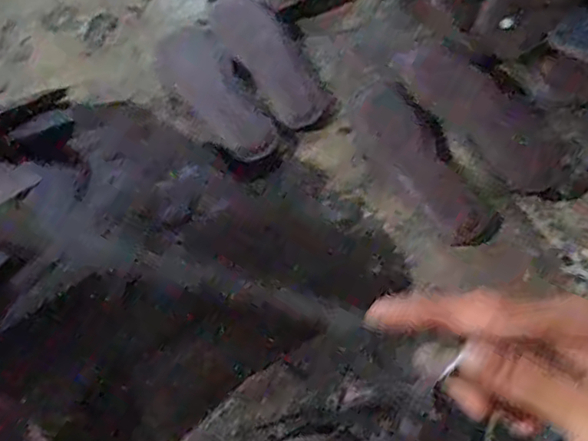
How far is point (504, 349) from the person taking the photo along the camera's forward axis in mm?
244

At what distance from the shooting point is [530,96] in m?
0.77

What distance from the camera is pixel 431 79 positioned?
796mm

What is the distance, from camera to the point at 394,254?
0.70 m

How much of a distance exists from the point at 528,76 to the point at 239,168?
375mm

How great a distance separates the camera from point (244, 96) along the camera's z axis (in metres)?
0.79

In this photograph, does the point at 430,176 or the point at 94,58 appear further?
the point at 94,58

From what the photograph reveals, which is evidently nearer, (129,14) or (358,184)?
(358,184)

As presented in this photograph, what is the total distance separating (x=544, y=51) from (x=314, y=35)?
293 millimetres

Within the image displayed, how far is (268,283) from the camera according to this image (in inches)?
26.60

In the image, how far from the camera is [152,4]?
86.9cm

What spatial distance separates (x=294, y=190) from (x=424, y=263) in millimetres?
172

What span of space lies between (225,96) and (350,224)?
0.24m

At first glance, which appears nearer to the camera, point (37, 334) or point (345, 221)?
point (37, 334)

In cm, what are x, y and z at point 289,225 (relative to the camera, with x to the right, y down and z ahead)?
(-0.6, 0.6, 70.4)

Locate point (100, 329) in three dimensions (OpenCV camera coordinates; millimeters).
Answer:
(-205, 116, 636)

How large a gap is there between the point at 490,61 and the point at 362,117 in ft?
0.59

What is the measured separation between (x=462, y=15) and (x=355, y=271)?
368 millimetres

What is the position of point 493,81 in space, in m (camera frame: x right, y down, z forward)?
(0.253, -0.177, 0.785)

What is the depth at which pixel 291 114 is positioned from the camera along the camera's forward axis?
0.78 meters

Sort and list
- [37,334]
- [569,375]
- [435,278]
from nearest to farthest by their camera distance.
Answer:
1. [569,375]
2. [37,334]
3. [435,278]

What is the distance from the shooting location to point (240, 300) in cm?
66.7

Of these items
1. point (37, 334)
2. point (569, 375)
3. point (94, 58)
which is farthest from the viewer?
point (94, 58)
